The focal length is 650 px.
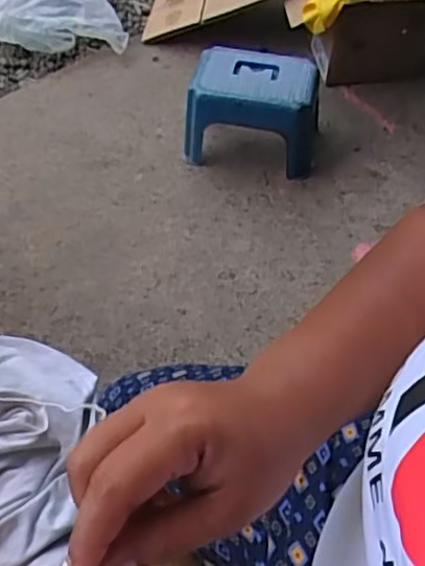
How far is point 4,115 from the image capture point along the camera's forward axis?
1570mm

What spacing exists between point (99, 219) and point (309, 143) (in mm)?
498

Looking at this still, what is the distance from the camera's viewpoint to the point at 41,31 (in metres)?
1.679

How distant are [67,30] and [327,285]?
0.982 metres

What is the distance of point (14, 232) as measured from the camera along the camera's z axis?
1.375 metres

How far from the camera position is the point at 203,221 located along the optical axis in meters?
1.396

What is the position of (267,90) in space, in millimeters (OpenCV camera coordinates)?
(117, -403, 1360)

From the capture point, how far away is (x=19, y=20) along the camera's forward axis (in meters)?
1.671

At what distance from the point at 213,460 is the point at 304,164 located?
50.21 inches

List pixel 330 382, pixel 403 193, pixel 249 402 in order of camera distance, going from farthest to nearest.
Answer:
pixel 403 193, pixel 330 382, pixel 249 402

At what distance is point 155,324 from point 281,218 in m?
0.373

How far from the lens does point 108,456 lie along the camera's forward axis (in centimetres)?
25.1

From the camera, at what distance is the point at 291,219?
1.396 metres

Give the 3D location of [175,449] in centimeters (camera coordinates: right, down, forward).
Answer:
(-1.4, 6.4, 24.6)

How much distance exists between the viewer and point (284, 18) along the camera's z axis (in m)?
1.589

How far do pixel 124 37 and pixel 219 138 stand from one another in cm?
42.4

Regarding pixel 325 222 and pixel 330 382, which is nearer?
pixel 330 382

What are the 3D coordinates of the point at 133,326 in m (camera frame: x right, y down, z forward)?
(-0.150, 0.083, 1.233)

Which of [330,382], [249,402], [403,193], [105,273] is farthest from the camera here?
[403,193]

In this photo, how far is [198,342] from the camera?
121.7 centimetres

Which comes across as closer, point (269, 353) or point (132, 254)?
point (269, 353)

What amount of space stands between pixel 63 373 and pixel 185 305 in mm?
589
